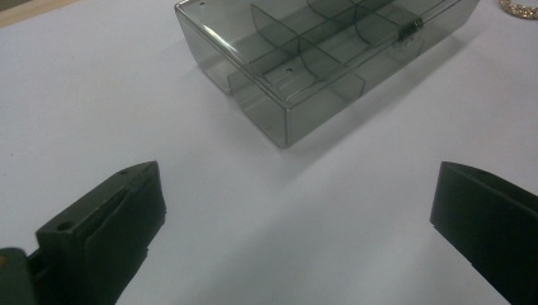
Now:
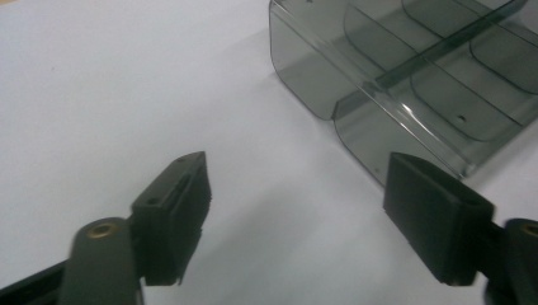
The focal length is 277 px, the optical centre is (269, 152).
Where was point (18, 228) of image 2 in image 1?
[59, 156]
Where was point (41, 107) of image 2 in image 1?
[68, 82]
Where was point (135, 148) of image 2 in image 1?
[137, 101]
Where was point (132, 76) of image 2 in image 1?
[133, 57]
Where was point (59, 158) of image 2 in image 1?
[83, 112]
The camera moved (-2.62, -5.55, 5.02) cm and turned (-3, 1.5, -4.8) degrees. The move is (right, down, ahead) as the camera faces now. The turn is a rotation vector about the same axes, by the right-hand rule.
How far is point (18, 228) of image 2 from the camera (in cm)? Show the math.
Match in image 1: (59, 156)
Lens distortion: small
Corrected for the turn = (59, 156) rotated by (3, -1.5, 4.8) degrees = (48, 123)
Shift in y = 123 - 228 = -105 px
Pixels from centre = 123 - 152 = -29 px
Depth = (focal length · move down - pixels from centre · move ahead) / shift = (277 · (-5.55) - (-29) · 5.02) / (-105) = (-1537.35 - (-145.58)) / (-105) = -1391.77 / (-105) = 13.3 cm
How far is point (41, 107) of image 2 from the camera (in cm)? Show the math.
Match in image 1: (68, 82)
Lens distortion: small
Corrected for the turn = (68, 82) rotated by (3, -1.5, 4.8) degrees = (61, 47)
Shift in y = 47 - 107 = -60 px
Pixels from centre = 47 - 152 = -105 px
Depth = (focal length · move down - pixels from centre · move ahead) / shift = (277 · (-5.55) - (-105) · 5.02) / (-60) = (-1537.35 - (-527.1)) / (-60) = -1010.25 / (-60) = 16.8 cm
